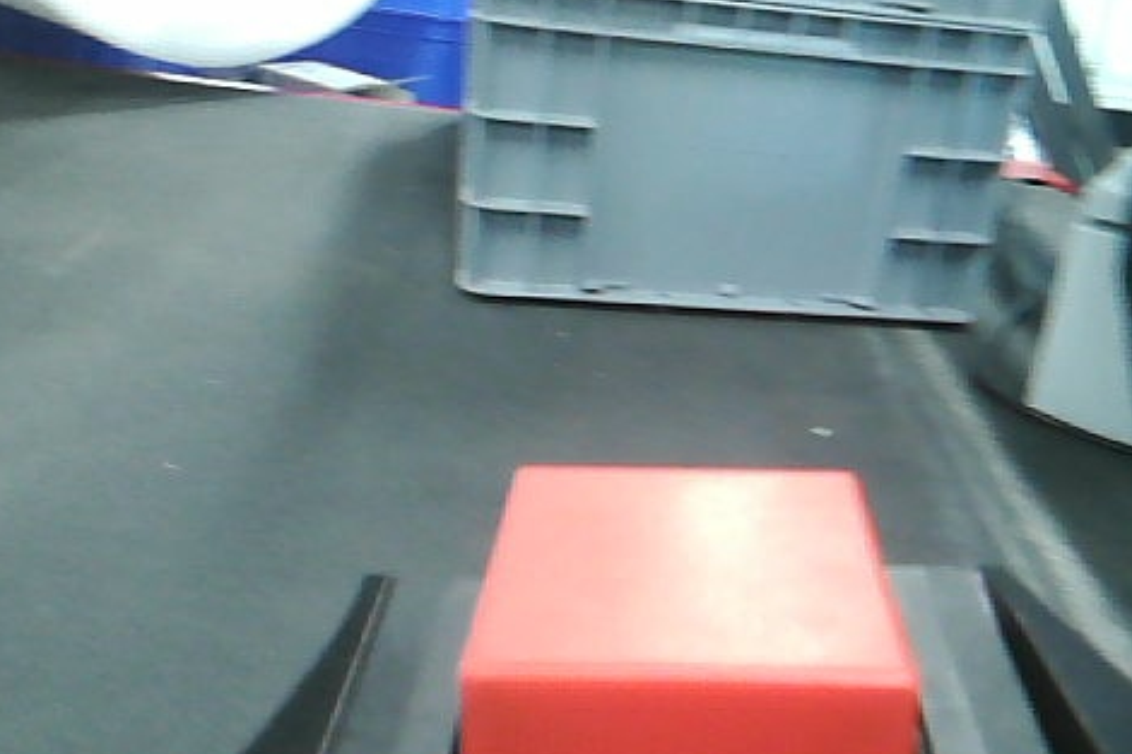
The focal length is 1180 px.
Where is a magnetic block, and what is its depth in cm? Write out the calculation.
Pixel: (690, 690)
Opposite edges: (461, 704), (918, 704)
Span in the image = 918 - 461 = 457 px
True span ≈ 3.4 cm
Depth = focal length × true span / span in the image = 1180 × 3.4 / 457 = 8.8 cm
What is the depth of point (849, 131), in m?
0.862
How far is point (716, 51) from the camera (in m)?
0.829
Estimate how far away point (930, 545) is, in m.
0.625
